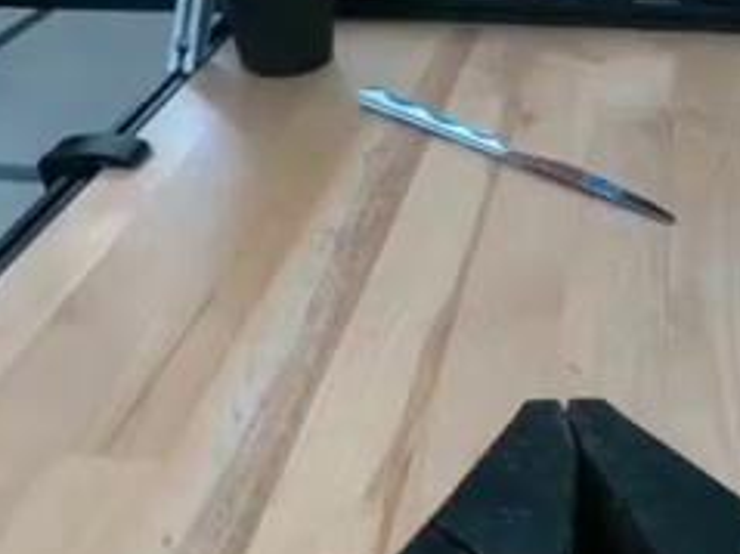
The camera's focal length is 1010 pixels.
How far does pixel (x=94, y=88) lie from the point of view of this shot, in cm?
about 272.2 centimeters
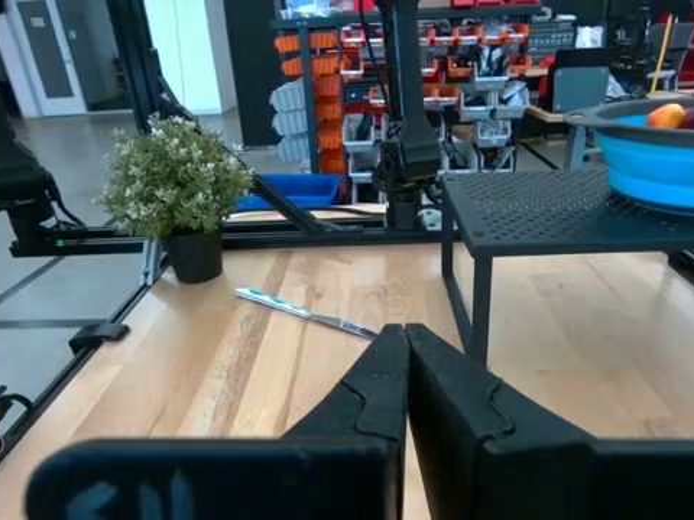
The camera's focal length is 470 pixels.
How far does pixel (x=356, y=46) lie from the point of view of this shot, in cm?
about 238.2 centimeters
